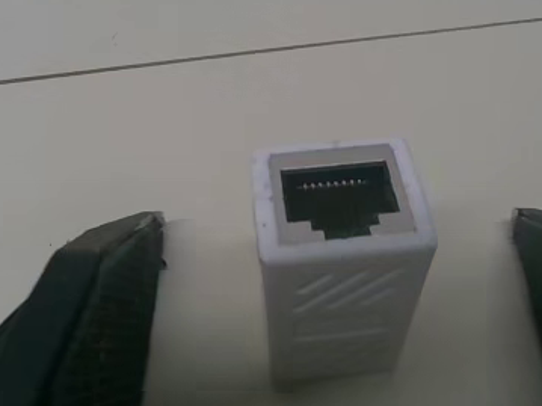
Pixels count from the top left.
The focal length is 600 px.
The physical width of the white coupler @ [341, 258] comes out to 0.9 in.
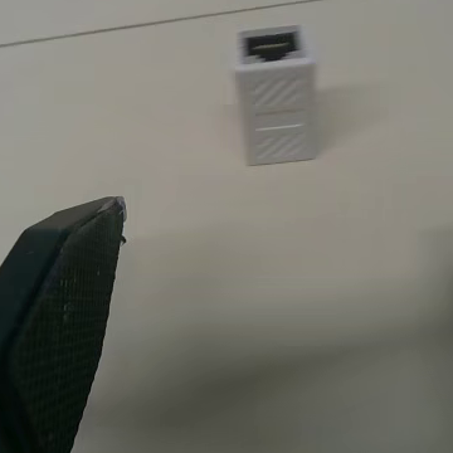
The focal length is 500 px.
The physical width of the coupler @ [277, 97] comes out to 0.8 in.
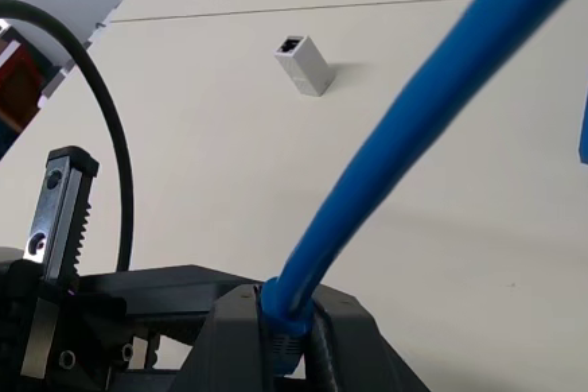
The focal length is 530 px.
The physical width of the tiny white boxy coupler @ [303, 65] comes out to 0.8 in.
